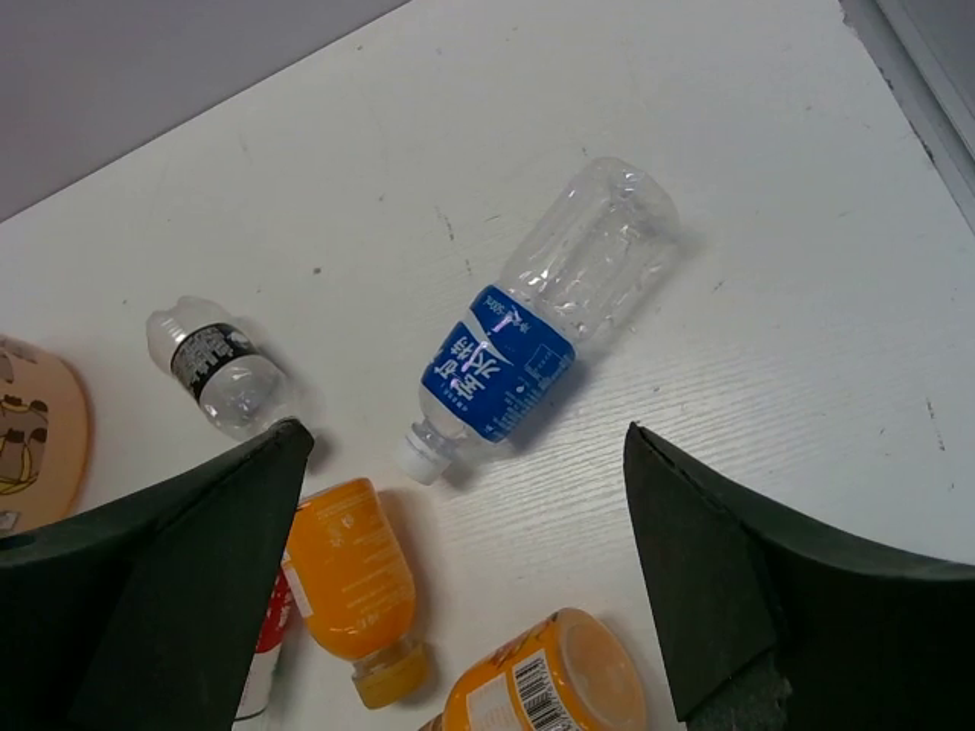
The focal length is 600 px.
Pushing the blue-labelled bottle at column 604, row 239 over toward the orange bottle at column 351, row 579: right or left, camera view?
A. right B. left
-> B
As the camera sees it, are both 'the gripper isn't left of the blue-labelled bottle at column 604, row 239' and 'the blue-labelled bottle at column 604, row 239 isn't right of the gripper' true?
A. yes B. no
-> B
